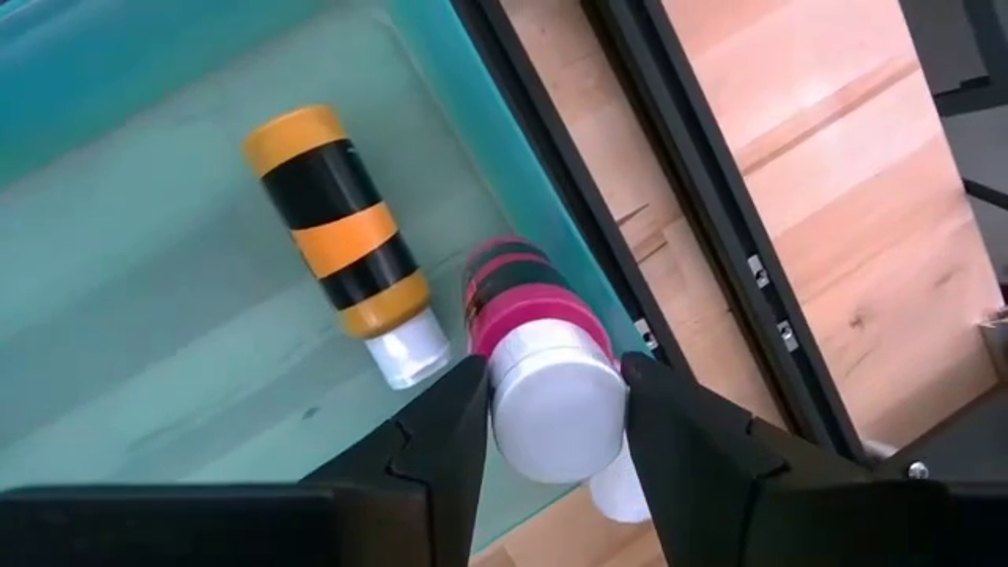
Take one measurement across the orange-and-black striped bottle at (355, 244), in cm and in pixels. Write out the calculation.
True span: about 3.2 cm
Edges: (312, 269), (394, 222)
Span in pixels = sqrt((394 - 312)^2 + (269 - 222)^2) = 95 px
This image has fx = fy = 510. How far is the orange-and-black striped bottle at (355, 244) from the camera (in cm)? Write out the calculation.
Depth = focal length * true span / span in pixels = 510 * 3.2 / 95 = 17.2 cm
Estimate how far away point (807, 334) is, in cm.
22.5
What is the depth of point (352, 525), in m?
0.038
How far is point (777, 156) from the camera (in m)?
0.230
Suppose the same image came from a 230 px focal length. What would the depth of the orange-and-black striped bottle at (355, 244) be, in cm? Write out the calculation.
Depth = focal length * true span / span in pixels = 230 * 3.2 / 95 = 7.7 cm
